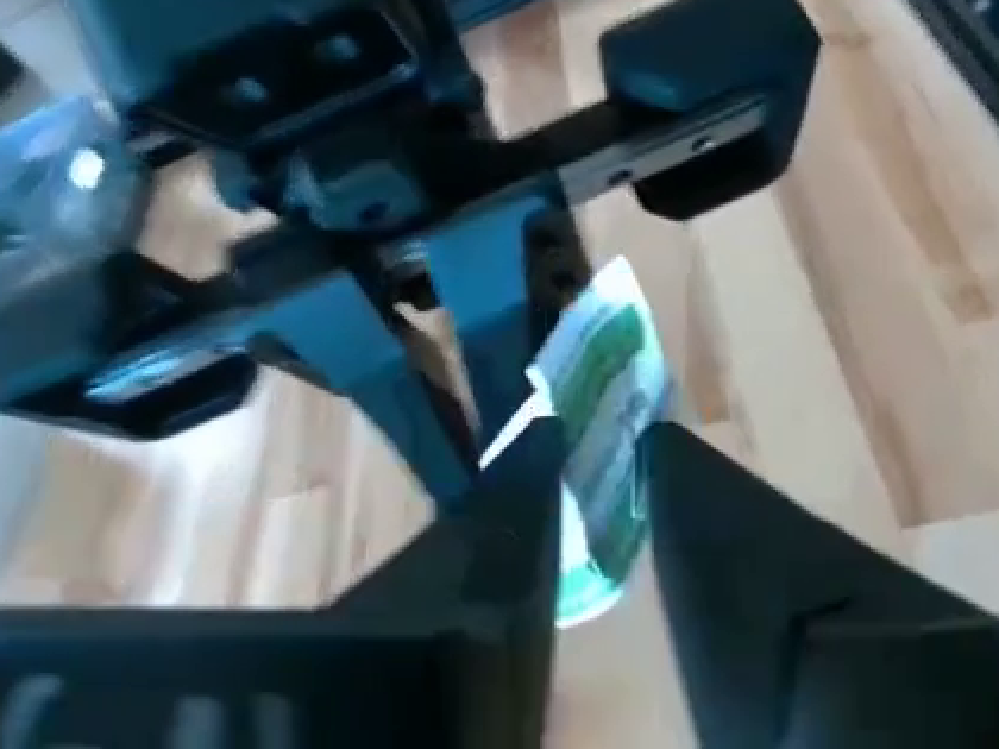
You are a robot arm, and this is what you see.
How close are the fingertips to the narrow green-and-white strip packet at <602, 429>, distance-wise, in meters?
The narrow green-and-white strip packet at <602, 429> is 0.012 m away.
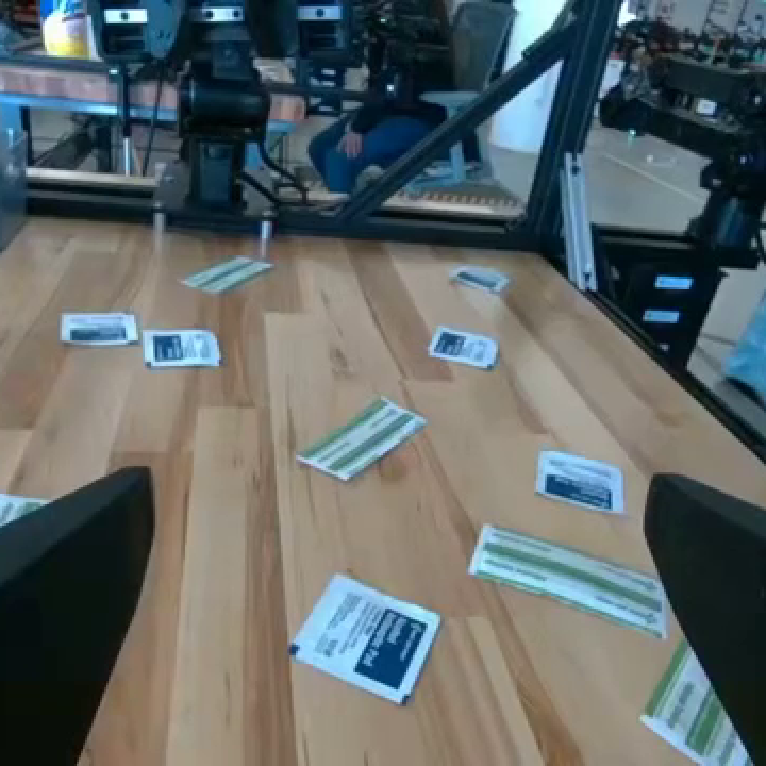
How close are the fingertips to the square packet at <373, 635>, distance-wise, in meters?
The square packet at <373, 635> is 0.194 m away.
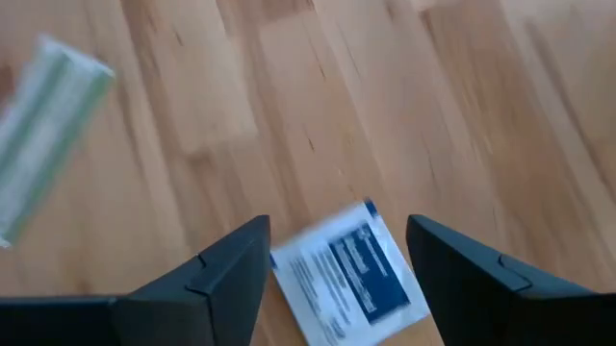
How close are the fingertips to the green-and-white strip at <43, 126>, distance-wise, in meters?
The green-and-white strip at <43, 126> is 0.145 m away.
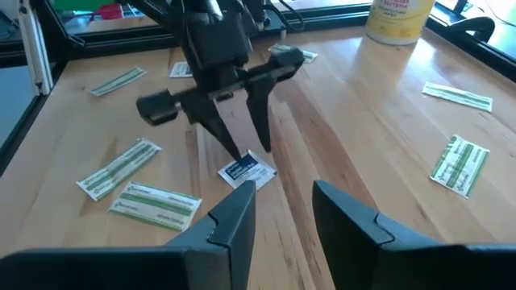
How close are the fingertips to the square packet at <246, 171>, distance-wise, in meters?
The square packet at <246, 171> is 0.193 m away.
